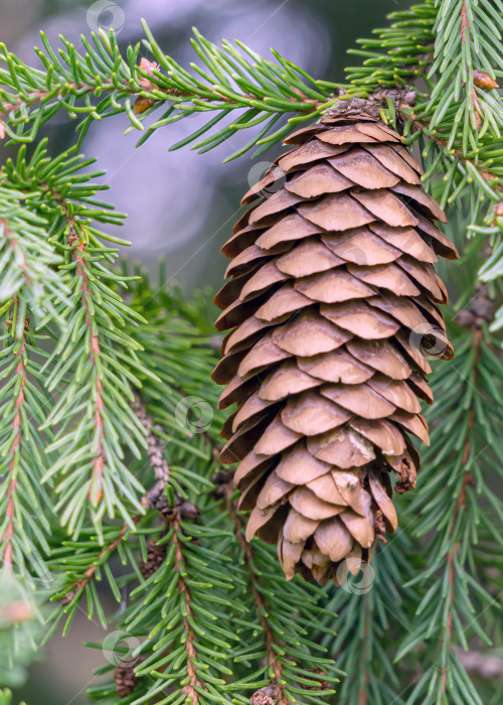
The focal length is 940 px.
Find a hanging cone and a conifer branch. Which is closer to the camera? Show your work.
Hanging cone: pixel (330, 342), depth ≈ 20.5 cm
Conifer branch: pixel (257, 595), depth ≈ 23.5 cm
Compare the depths: 20.5 < 23.5
Answer: hanging cone
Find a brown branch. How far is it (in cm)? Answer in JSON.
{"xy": [461, 507], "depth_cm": 26.2}
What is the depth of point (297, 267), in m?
0.210
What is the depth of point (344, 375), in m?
0.203
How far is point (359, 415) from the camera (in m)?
0.203
